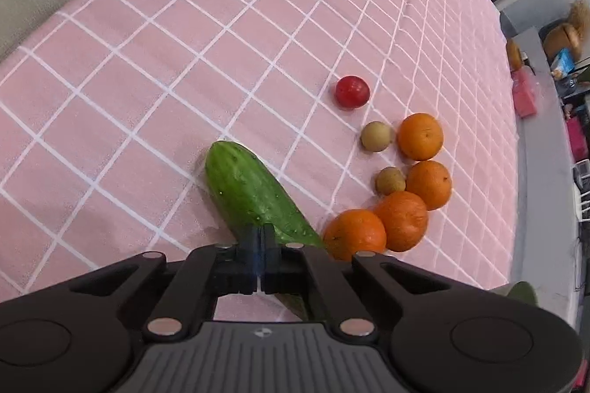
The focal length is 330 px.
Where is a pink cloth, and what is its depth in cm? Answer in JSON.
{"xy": [227, 30], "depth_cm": 24.7}
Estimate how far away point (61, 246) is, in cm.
15.3
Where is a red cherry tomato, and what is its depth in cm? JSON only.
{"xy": [351, 89], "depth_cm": 26.0}
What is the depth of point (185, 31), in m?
0.229
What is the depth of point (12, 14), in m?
0.177
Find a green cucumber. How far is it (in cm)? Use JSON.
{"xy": [246, 194], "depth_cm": 16.9}
